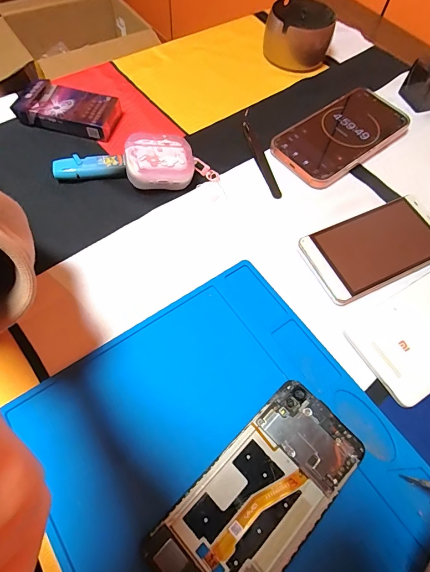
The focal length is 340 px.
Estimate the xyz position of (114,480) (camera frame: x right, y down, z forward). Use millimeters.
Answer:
(-67, 131, 230)

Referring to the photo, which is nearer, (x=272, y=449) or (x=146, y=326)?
(x=272, y=449)

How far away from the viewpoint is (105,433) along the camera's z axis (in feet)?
0.796

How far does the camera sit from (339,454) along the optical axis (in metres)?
0.235

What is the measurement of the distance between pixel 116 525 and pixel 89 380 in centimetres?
9.6

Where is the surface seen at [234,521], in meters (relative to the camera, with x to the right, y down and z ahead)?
(0.012, 0.151, 0.218)

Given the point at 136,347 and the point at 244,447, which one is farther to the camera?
the point at 136,347

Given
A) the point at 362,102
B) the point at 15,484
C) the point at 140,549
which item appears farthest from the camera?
the point at 362,102

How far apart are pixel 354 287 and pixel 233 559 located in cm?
21.8

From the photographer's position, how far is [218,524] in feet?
0.715

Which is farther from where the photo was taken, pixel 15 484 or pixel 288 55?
pixel 288 55

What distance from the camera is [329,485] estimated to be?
0.229 m

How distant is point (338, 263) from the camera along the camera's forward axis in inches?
12.10

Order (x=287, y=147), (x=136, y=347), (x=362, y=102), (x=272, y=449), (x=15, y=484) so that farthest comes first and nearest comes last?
(x=362, y=102)
(x=287, y=147)
(x=136, y=347)
(x=272, y=449)
(x=15, y=484)

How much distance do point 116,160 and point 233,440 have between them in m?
0.282

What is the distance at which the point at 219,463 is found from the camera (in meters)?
0.231

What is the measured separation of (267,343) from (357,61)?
44.3cm

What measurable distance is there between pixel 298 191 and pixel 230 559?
312 mm

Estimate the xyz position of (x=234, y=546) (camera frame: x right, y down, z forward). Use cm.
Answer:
(1.2, 16.3, 21.2)

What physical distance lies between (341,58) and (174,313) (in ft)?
1.443

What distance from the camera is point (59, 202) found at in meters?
0.330

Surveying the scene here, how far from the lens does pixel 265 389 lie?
260mm

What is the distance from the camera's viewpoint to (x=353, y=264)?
1.007 ft
